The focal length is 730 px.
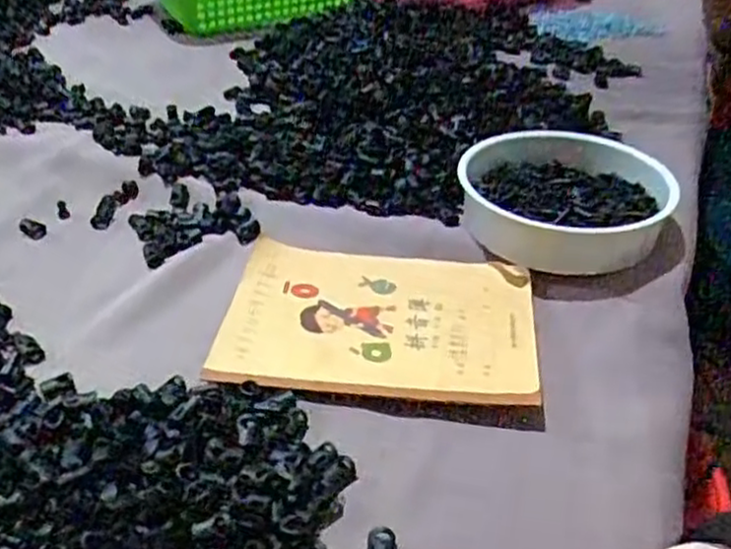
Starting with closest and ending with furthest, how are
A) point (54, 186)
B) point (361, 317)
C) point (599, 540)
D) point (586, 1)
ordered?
point (599, 540)
point (361, 317)
point (54, 186)
point (586, 1)

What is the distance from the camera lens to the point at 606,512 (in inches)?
16.26

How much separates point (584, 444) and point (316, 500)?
169mm

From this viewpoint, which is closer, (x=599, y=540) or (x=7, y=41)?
(x=599, y=540)

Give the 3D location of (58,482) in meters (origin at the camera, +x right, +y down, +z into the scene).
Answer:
(-0.160, 0.108, 0.383)

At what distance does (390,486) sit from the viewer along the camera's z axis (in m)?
0.410

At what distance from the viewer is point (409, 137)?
638mm

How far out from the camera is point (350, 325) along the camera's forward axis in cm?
49.8

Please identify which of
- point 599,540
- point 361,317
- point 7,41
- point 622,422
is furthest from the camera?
point 7,41

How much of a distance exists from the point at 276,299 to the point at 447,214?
6.55 inches

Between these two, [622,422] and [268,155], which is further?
[268,155]

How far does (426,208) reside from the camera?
0.612 metres

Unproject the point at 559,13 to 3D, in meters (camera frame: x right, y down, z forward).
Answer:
(0.290, -0.391, 1.102)

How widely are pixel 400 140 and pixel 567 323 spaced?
22.5 centimetres

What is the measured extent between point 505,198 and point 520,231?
66 mm

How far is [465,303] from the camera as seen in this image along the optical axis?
517mm

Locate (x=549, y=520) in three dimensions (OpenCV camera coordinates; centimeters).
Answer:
(10.3, 13.8, 41.2)

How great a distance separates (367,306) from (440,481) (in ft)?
0.477

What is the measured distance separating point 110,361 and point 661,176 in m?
0.434

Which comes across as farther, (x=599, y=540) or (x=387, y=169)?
(x=387, y=169)

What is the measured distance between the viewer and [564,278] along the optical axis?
0.533 meters

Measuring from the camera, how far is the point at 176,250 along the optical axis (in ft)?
1.918

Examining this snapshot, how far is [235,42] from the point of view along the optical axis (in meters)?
0.909
